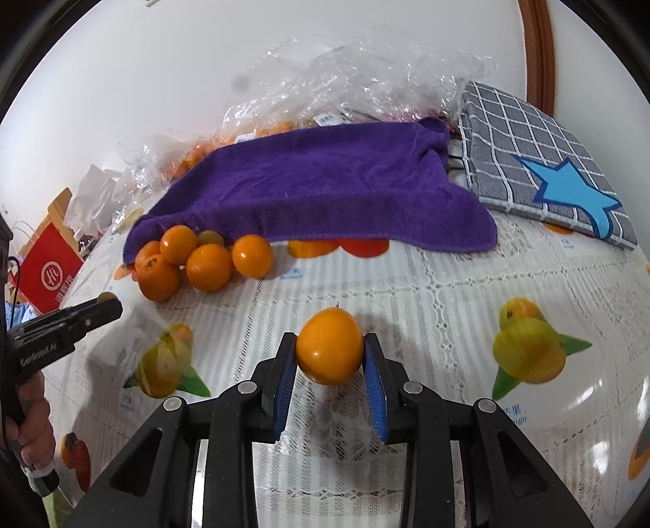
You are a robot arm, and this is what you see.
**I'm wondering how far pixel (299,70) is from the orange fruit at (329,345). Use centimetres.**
Straight line: 48.6 centimetres.

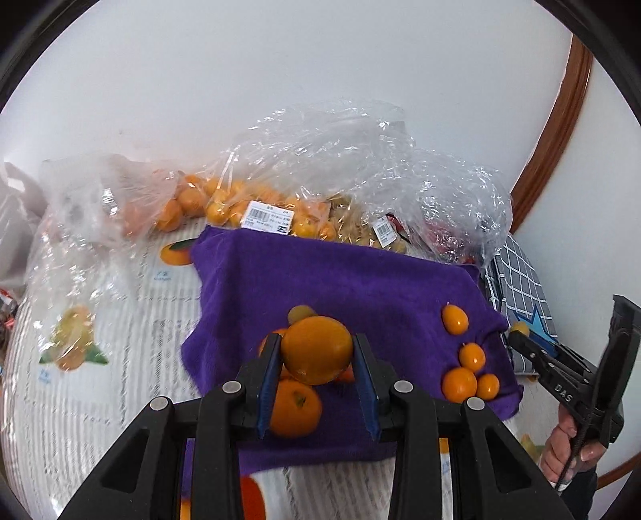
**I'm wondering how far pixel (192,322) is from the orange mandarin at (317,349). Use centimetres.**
Straight line: 14.5 centimetres.

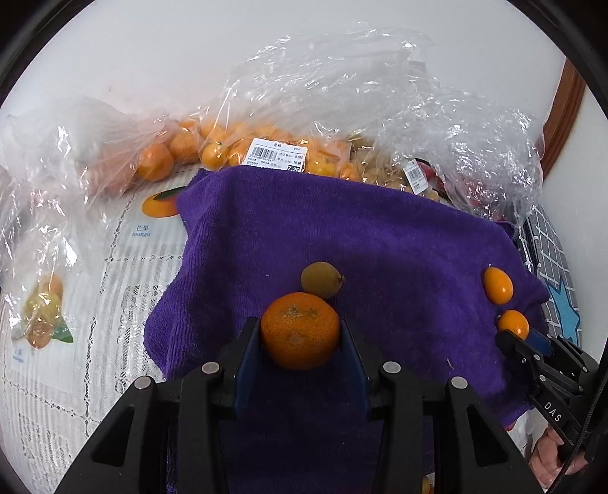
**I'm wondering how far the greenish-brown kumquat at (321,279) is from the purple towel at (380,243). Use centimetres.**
Straight line: 8.4 centimetres.

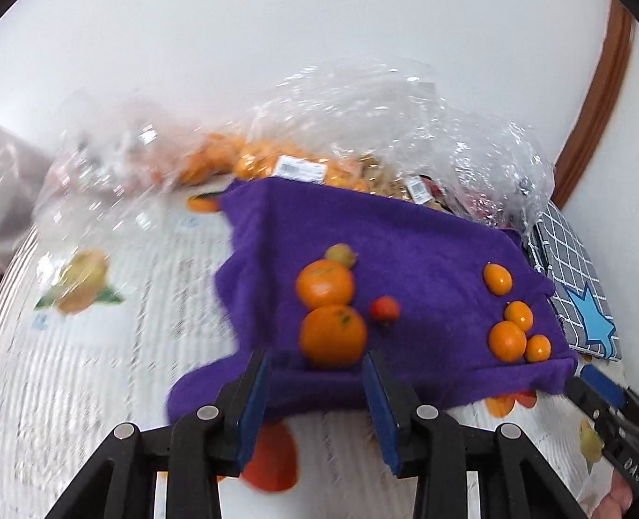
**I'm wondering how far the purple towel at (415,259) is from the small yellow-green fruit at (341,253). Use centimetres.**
Straight line: 10.0 centimetres.

